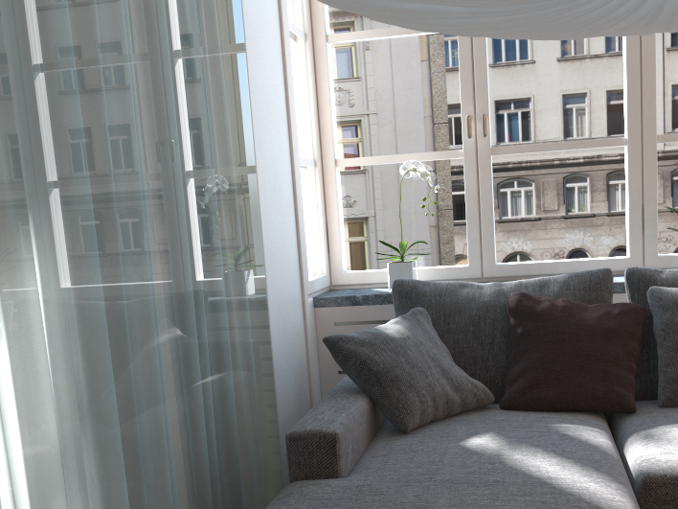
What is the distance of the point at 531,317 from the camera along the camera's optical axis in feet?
9.69

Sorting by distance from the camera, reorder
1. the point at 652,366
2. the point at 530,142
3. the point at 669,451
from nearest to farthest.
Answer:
the point at 669,451, the point at 652,366, the point at 530,142

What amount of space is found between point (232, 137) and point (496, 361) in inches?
47.1

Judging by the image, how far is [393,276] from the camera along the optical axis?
3570 millimetres

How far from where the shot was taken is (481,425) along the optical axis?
8.76ft

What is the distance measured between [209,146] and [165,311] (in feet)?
1.96

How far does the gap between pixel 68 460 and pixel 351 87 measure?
61.7m

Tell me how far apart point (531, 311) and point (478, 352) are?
24 cm

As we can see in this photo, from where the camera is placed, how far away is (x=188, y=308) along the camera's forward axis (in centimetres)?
227

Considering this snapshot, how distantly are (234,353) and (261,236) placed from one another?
1.69 ft

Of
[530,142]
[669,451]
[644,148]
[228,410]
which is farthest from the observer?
[530,142]

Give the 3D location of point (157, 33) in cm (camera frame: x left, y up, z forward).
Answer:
(45, 55, 222)

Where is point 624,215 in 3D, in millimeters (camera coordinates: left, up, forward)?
(-18755, 2589, 55319)

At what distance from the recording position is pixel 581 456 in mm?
2276

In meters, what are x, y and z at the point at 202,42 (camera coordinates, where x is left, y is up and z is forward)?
(0.39, 0.60, 2.53)

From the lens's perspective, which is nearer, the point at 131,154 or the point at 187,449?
the point at 131,154

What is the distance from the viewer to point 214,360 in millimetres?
2420

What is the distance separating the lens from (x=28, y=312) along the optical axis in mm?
1557

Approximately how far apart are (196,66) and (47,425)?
4.04 feet

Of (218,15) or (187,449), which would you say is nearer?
(187,449)

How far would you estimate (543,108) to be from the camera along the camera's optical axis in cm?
5778

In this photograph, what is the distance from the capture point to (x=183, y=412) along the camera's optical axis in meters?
2.18
